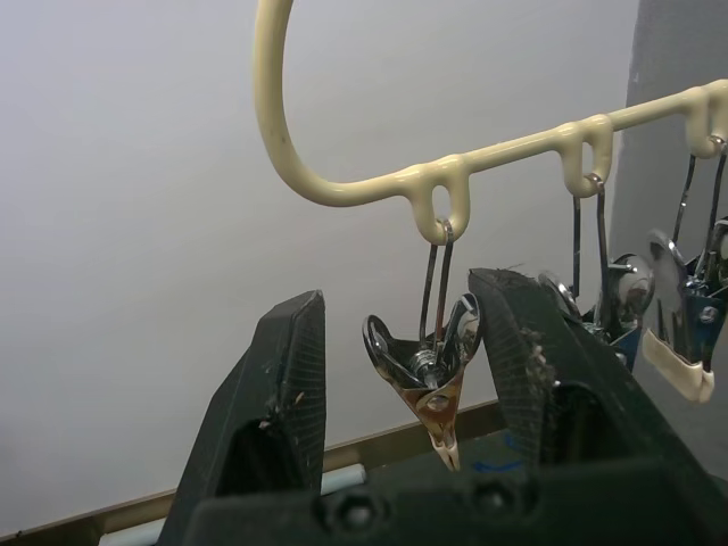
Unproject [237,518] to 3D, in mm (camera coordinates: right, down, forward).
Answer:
(-16, 31, 56)

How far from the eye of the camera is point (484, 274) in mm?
104

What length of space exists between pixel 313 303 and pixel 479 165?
0.072m

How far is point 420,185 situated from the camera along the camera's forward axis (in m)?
0.123

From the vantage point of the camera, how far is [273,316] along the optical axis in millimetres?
87

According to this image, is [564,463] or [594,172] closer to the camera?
[564,463]

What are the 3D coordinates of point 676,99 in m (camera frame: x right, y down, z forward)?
(0.106, -0.059, 0.153)

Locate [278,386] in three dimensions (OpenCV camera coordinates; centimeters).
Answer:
(-1.4, 1.8, 7.0)

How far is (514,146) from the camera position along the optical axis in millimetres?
142

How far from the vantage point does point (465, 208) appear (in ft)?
0.453

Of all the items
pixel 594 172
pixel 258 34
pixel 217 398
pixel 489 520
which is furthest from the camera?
pixel 594 172

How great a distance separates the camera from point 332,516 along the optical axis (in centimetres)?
5.4

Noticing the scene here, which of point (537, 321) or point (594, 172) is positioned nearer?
point (537, 321)

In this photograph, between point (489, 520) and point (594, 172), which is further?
point (594, 172)

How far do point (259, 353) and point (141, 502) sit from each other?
3.547 ft

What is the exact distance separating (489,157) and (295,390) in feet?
0.327

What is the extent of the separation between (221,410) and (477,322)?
6.3cm

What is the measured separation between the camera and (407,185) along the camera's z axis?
118mm

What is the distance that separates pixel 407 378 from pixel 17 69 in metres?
0.772

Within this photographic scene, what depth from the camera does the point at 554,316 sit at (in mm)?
77

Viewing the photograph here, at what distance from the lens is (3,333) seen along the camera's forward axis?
0.734 m

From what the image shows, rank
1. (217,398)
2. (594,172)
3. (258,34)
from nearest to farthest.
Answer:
(217,398) → (258,34) → (594,172)

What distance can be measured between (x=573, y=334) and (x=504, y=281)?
0.023m
